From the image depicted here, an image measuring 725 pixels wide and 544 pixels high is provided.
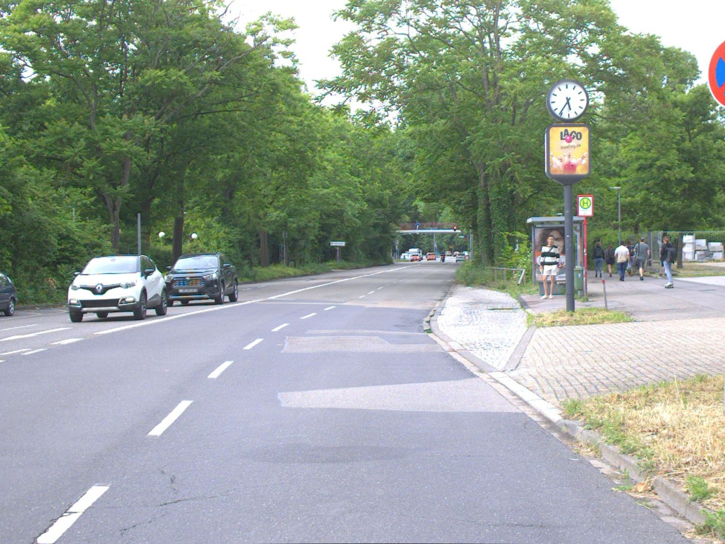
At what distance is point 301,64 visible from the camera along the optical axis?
62.6m

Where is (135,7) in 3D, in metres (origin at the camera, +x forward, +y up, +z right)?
(67.08, 11.36, -9.78)

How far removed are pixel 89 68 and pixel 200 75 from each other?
4780mm

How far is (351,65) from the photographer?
69.7 metres

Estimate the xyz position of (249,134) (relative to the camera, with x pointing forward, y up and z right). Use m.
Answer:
(66.69, 5.84, -4.85)

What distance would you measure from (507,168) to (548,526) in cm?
5929

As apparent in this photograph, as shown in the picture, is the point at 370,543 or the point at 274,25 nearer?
the point at 370,543

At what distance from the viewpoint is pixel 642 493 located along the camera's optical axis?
10.0 metres

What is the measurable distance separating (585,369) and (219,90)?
45402 millimetres

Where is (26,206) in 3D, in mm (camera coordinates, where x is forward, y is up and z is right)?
(48847, 2052, -10548)

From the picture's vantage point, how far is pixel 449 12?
69.0 m

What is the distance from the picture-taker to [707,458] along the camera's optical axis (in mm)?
10335

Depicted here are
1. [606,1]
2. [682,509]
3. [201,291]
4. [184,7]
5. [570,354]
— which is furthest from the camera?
[606,1]

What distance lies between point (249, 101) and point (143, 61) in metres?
9.02

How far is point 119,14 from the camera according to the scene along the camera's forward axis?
66.8 m

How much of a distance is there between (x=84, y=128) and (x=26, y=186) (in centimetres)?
1379

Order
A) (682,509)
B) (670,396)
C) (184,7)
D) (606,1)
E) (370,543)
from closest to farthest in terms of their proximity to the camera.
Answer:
1. (370,543)
2. (682,509)
3. (670,396)
4. (184,7)
5. (606,1)

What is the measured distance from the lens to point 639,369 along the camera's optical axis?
20.0 metres

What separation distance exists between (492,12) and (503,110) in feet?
14.6

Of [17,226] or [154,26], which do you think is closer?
[17,226]

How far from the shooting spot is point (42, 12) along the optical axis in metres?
62.8

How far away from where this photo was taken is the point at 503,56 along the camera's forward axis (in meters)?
72.9

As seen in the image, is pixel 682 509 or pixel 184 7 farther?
pixel 184 7
